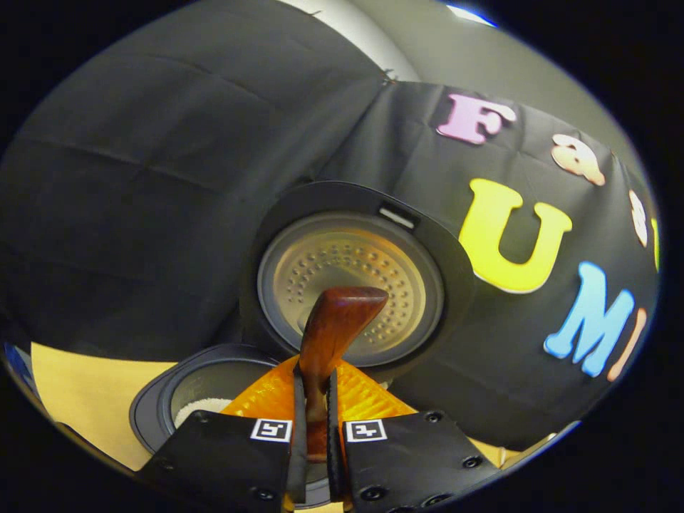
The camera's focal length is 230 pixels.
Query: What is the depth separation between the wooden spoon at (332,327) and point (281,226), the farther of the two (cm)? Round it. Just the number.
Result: 12
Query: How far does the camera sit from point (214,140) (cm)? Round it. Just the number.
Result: 51
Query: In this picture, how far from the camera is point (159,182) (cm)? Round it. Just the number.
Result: 45
